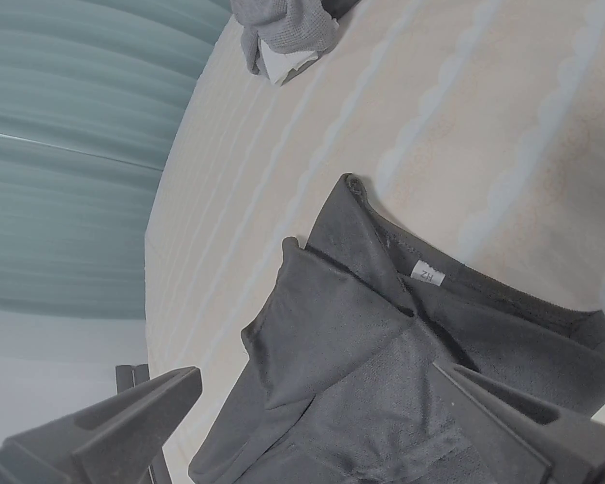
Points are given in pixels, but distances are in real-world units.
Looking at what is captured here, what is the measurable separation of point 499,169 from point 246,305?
10.98 inches

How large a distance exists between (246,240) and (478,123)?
0.889 feet

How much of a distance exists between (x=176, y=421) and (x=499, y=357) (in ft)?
0.456

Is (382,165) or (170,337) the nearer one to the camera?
(382,165)

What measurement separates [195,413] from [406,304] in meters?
0.479

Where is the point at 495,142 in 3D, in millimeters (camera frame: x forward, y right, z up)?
(115, 110, 57)

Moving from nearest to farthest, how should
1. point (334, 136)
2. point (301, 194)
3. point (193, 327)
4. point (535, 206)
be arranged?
1. point (535, 206)
2. point (334, 136)
3. point (301, 194)
4. point (193, 327)

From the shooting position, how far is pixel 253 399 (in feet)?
0.771

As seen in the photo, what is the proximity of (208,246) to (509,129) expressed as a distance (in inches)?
16.80

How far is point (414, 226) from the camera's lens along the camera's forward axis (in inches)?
5.93

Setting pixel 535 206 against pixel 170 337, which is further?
pixel 170 337

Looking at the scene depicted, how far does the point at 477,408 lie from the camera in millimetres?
55

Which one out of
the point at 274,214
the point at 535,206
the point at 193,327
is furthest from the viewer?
the point at 193,327

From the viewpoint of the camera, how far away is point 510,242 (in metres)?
0.106

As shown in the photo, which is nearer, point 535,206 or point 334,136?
point 535,206

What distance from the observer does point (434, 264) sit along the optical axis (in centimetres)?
13.6

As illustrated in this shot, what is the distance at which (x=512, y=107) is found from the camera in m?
0.106

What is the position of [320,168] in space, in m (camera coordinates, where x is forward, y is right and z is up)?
(0.227, 0.016, 0.068)

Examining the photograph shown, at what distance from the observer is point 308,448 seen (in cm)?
16.9

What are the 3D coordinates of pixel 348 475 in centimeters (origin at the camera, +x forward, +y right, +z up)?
(13.4, 3.1, -16.4)

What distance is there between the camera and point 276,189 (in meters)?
0.279

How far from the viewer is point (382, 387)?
136mm

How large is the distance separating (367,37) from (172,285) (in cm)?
64.8
